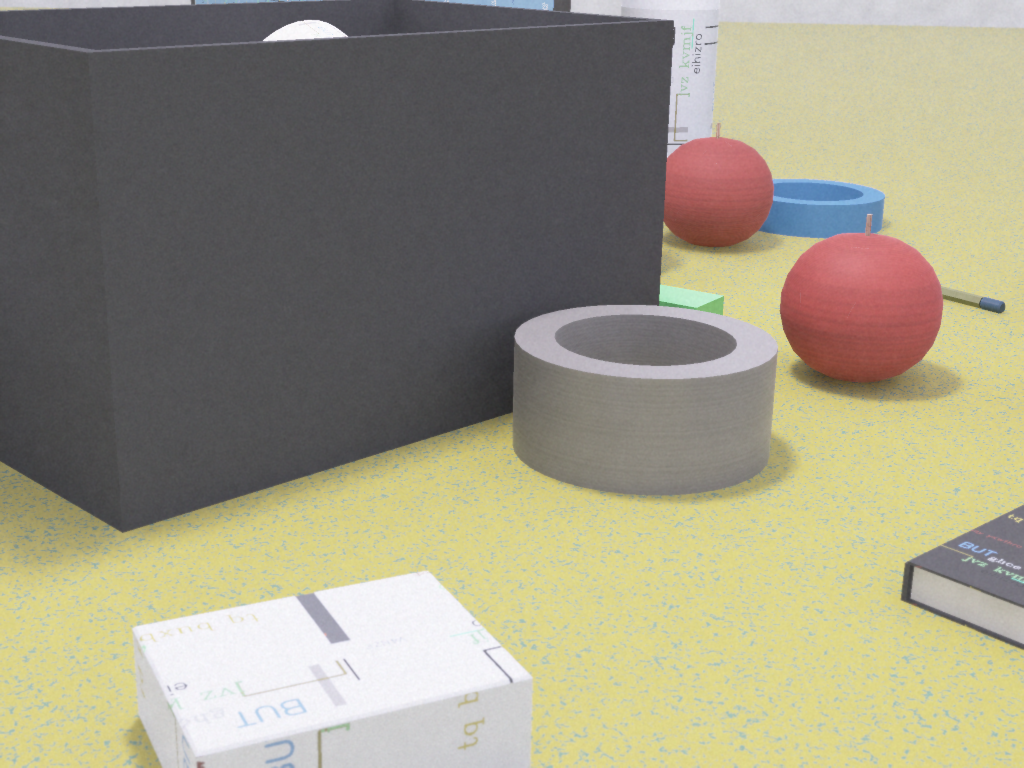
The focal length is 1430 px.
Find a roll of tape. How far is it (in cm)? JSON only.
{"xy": [643, 405], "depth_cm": 54.7}
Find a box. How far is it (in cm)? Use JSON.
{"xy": [334, 684], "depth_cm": 36.2}
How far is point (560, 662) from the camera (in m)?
0.432
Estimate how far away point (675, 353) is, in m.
0.633
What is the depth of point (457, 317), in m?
0.610
